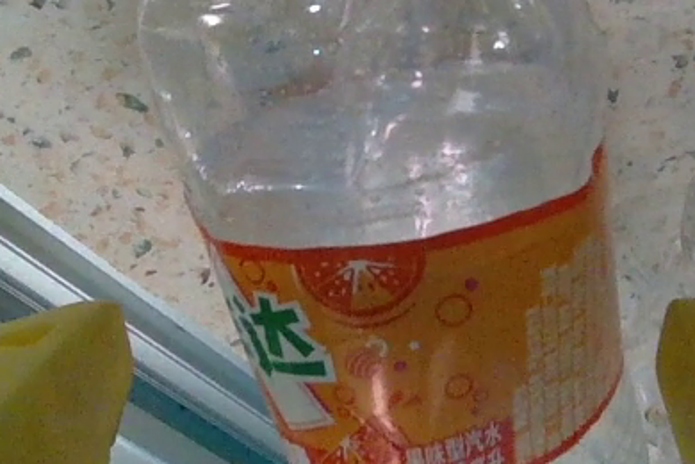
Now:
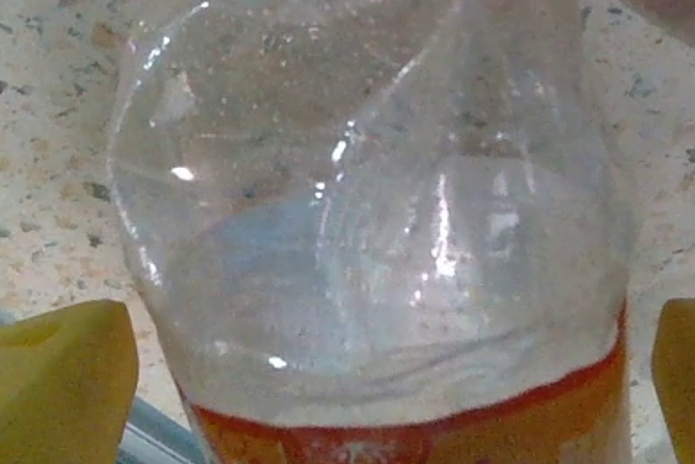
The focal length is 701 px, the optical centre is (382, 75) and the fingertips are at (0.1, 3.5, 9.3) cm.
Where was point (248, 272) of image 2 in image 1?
[263, 115]
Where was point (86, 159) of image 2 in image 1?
[118, 71]
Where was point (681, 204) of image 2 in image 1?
[670, 110]
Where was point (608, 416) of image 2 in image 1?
[586, 255]
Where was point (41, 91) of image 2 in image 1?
[77, 5]
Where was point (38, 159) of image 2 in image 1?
[75, 71]
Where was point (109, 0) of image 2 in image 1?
out of view
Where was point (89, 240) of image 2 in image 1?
[122, 149]
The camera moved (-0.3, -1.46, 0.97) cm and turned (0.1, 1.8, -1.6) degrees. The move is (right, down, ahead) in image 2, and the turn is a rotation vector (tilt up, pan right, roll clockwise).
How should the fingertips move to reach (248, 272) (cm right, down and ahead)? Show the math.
In image 1: (263, 115)
Lens distortion: small
Corrected for the turn = (263, 115) rotated by (-0.1, -1.8, 1.6) degrees = (239, 113)
Shift in y = 113 - 272 = -159 px
Pixels from centre = 113 - 75 = 38 px
Depth = (focal length * move down - pixels from centre * move ahead) / shift = (701 * (-1.46) - 38 * 0.97) / (-159) = (-1023.46 - 36.86) / (-159) = -1060.32 / (-159) = 6.7 cm
Right of the camera = (x - centre x) * depth / focal length = (248 - 382) * 6.7 / 701 = -1.3 cm
Down from the camera = (y - centre y) * depth / focal length = (272 - 75) * 6.7 / 701 = 1.9 cm
From the fingertips = (right, down, depth) - fingertips = (-1.3, 1.9, 6.7) - (0.1, 3.5, 9.3) = (-1.4, -1.6, -2.6) cm
Between the fingers? no
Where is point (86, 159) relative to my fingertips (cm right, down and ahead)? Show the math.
In image 1: (118, 71)
Lens distortion: small
Corrected for the turn = (118, 71) rotated by (-0.1, -1.8, 1.6) degrees = (93, 64)
Shift in y = 64 - 159 = -95 px
Pixels from centre = 64 - 75 = -11 px
Depth = (focal length * move down - pixels from centre * move ahead) / shift = (701 * (-1.46) - (-11) * 0.97) / (-95) = (-1023.46 - (-10.67)) / (-95) = -1012.79 / (-95) = 10.7 cm
Right of the camera = (x - centre x) * depth / focal length = (86 - 382) * 10.7 / 701 = -4.5 cm
Down from the camera = (y - centre y) * depth / focal length = (159 - 75) * 10.7 / 701 = 1.3 cm
From the fingertips = (right, down, depth) - fingertips = (-4.5, 1.3, 10.7) - (0.1, 3.5, 9.3) = (-4.6, -2.2, 1.4) cm
Between the fingers? no
